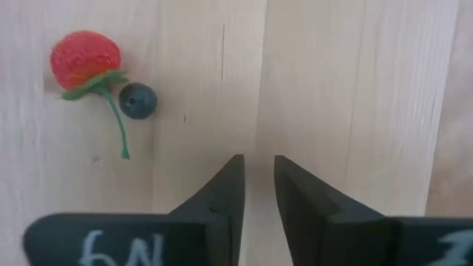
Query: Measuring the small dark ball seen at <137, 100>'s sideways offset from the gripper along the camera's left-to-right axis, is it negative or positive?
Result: Negative
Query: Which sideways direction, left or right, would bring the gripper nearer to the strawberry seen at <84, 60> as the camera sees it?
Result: Left
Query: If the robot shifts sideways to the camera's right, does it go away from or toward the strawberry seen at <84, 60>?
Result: Away from
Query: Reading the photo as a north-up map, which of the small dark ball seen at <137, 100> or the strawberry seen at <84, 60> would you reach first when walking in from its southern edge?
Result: The small dark ball
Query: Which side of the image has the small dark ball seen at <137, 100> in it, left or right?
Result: Left
